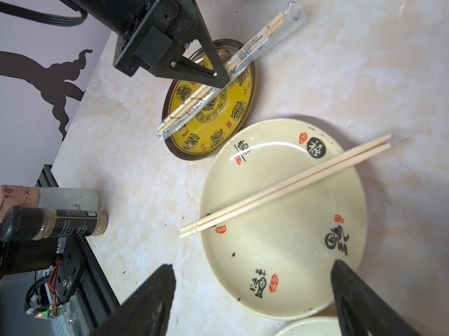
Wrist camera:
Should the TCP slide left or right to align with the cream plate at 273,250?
Right.
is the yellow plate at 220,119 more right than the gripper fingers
No.
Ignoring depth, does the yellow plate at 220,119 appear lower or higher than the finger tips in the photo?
Higher.
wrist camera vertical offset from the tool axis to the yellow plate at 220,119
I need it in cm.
2.2 centimeters up.
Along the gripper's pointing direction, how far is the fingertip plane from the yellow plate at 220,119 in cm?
17.5 centimeters.
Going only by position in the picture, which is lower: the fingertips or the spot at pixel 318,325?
The spot at pixel 318,325.
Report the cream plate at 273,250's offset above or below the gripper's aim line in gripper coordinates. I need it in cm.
5.4 centimeters down.
